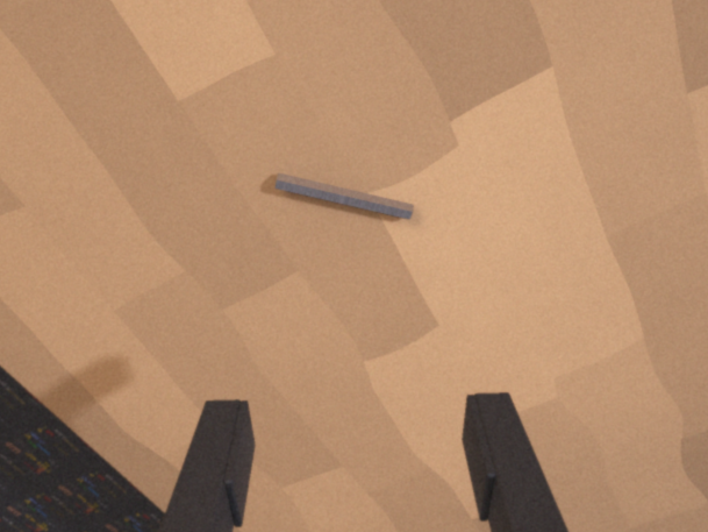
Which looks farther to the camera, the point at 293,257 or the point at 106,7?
the point at 293,257

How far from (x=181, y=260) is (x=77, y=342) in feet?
0.223

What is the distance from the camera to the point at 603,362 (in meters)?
0.257

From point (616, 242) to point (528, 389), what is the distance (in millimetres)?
81

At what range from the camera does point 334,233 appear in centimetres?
22.2

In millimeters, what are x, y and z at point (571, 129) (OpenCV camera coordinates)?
(77, -48, 201)

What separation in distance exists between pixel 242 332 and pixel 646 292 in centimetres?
17.2

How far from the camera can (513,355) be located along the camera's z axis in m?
0.254

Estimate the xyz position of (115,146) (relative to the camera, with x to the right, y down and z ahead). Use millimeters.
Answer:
(-86, -43, 203)

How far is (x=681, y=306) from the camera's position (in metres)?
0.241

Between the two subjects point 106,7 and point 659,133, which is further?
point 659,133

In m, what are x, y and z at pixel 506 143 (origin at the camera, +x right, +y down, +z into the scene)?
(0.054, -0.044, 0.203)

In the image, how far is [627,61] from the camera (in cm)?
18.9

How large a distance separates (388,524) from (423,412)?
8.8 cm

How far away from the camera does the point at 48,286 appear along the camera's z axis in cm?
23.5

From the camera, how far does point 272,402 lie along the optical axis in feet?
0.883

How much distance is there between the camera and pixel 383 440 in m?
0.283

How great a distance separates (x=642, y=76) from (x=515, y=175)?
5.1 centimetres

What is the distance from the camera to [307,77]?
191 mm

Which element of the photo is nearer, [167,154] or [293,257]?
[167,154]

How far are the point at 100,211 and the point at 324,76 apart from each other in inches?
3.97
